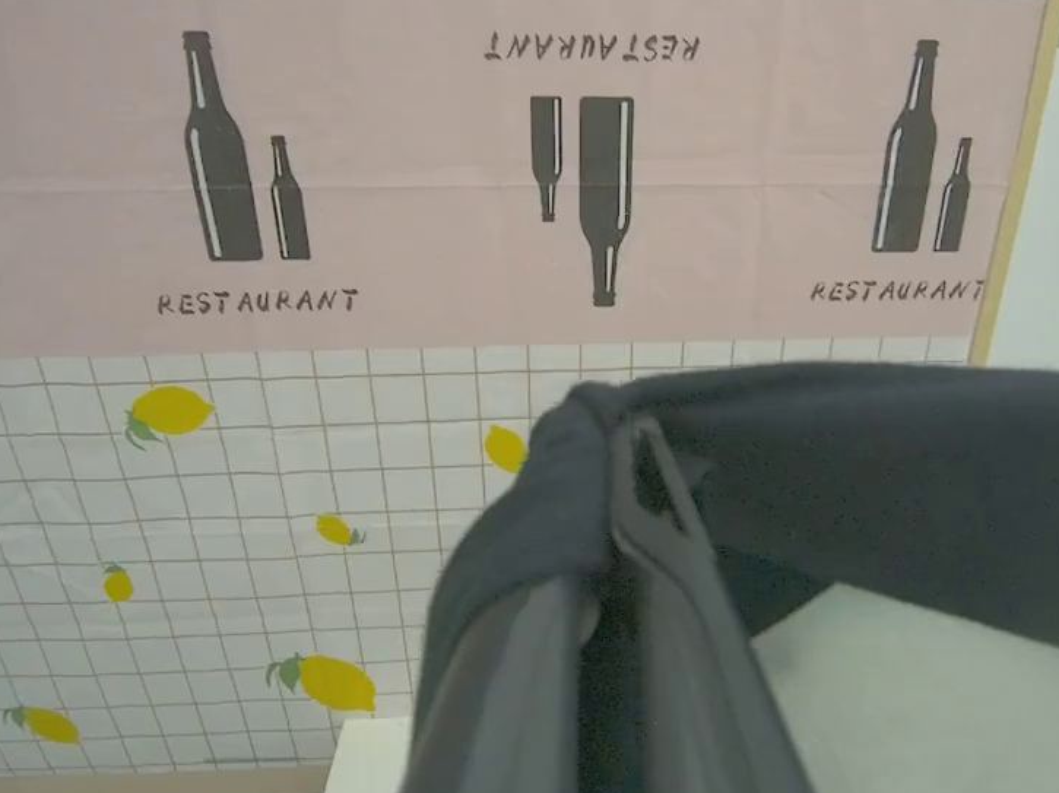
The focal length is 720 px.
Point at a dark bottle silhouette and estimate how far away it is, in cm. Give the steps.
Location: (910, 138)
Edges: (893, 251), (929, 39)
Apparent size = √((929 − 893)² + (251 − 39)²) = 215 px
Actual size ≈ 18.3 cm
Depth = focal length × actual size / apparent size = 720 × 18.3 / 215 = 61.3 cm
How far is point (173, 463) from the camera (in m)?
0.702
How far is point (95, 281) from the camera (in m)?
0.623
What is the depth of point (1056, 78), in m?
0.783
